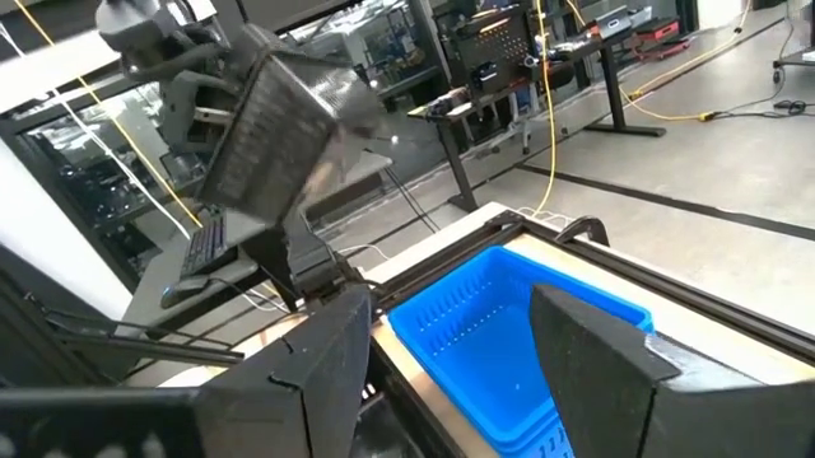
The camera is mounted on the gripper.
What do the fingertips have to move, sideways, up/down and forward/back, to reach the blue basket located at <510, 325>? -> 0.070 m to the right, 0.144 m down, 0.205 m forward
